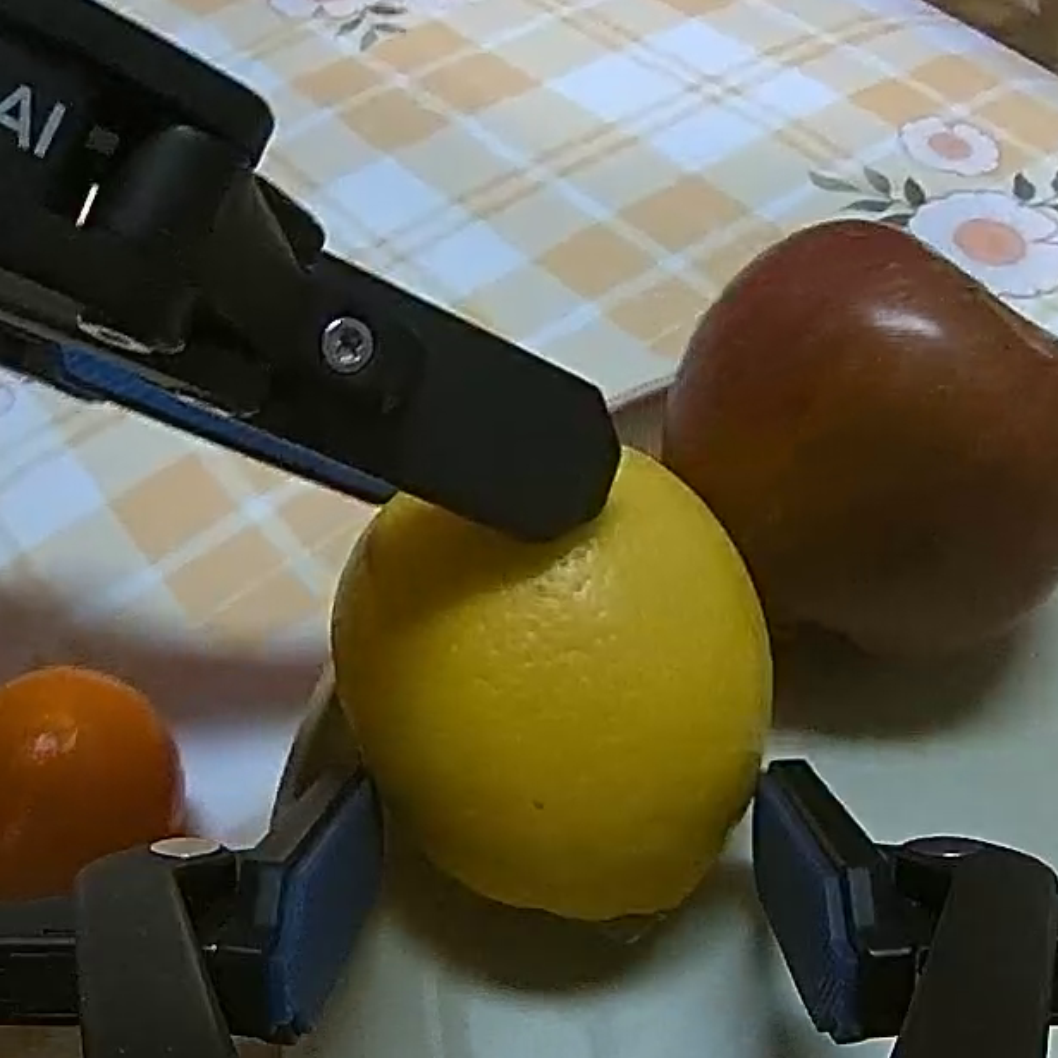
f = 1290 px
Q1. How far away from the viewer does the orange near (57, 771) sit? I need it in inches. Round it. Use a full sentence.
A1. In camera coordinates, the orange near (57, 771) has a depth of 6 inches.

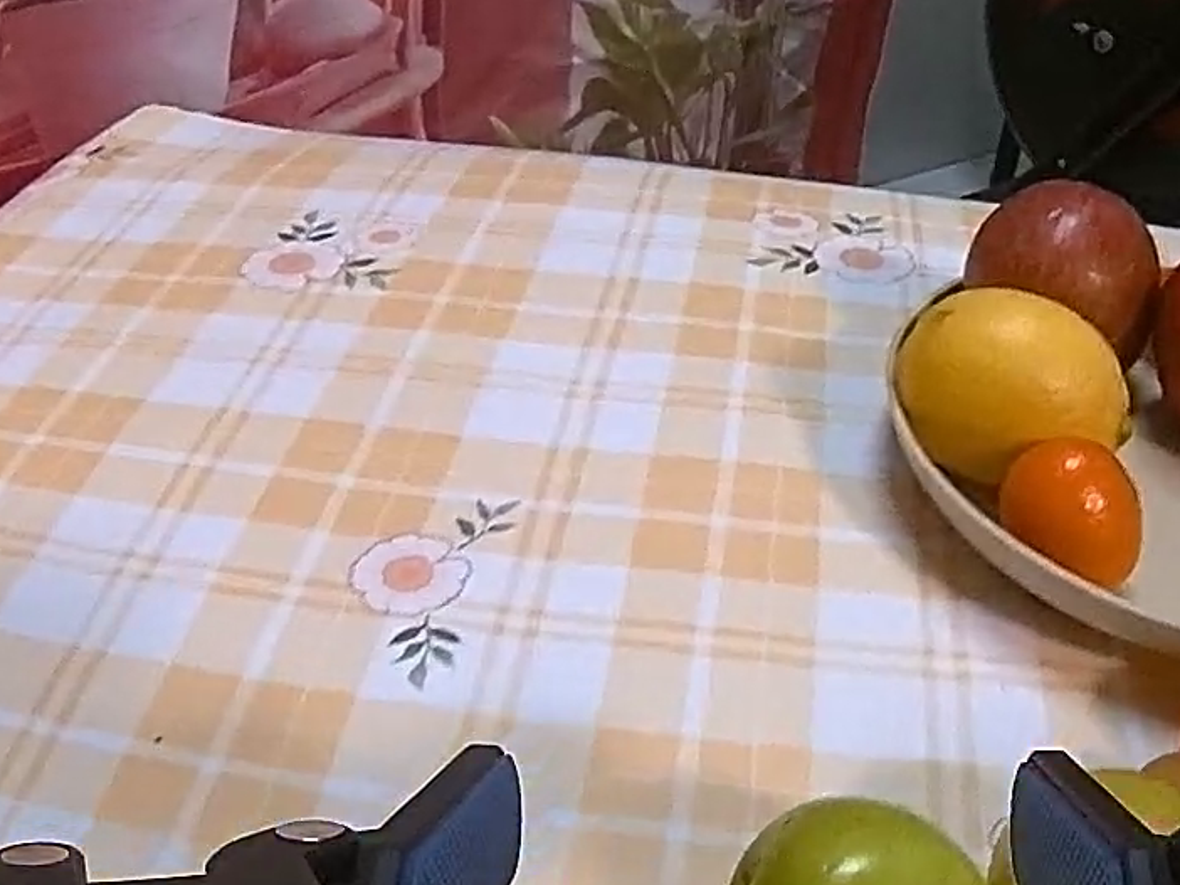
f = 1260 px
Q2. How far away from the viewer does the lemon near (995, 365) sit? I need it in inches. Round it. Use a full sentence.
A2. In camera coordinates, the lemon near (995, 365) has a depth of 13 inches.

